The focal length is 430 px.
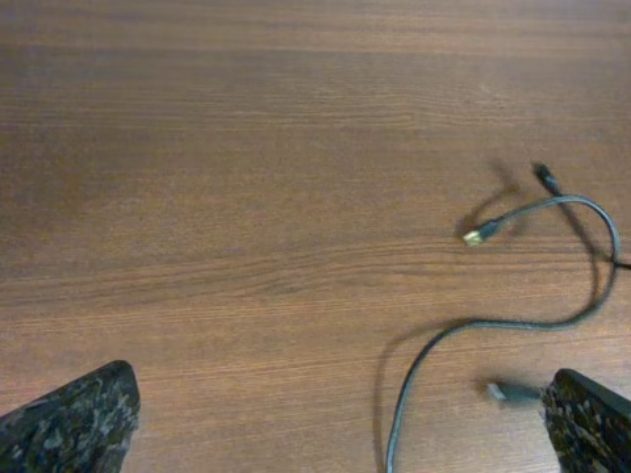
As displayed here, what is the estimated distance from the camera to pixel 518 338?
372 mm

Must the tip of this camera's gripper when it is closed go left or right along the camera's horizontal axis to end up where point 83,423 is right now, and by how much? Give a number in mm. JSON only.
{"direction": "left", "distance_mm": 48}

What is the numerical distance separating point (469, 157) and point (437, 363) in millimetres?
219

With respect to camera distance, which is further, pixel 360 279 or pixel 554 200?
pixel 554 200

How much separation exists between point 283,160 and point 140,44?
0.205m

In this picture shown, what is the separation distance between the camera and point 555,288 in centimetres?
39.2

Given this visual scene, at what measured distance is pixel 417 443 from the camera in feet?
1.099

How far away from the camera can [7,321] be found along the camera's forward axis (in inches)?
13.82

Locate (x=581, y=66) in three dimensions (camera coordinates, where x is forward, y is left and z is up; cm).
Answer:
(50.8, -33.5, 21.5)

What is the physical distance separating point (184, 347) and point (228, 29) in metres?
0.346

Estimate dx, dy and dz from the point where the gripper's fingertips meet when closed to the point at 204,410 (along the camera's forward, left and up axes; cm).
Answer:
(24.0, 9.2, -10.0)

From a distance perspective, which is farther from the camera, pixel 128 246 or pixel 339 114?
pixel 339 114

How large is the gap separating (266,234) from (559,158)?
331mm

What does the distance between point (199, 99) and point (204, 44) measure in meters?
0.074

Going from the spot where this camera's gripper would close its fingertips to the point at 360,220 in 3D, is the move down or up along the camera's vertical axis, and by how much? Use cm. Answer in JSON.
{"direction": "up", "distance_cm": 5.0}

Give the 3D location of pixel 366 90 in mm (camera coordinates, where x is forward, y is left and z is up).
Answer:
(465, -56, 161)

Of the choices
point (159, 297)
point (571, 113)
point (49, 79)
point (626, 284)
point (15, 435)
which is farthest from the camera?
point (571, 113)

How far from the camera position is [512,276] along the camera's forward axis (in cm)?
39.4

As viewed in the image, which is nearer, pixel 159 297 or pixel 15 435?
pixel 15 435

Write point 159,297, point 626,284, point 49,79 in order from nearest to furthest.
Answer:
1. point 159,297
2. point 626,284
3. point 49,79

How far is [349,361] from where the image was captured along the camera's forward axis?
0.356 meters

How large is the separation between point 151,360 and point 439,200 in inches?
11.62

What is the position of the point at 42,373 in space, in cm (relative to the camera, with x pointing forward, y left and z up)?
(33.8, 20.5, -10.4)

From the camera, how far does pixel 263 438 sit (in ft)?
1.083

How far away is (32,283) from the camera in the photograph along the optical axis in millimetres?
363

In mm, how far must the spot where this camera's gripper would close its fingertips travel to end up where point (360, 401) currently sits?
271

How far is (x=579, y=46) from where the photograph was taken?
520mm
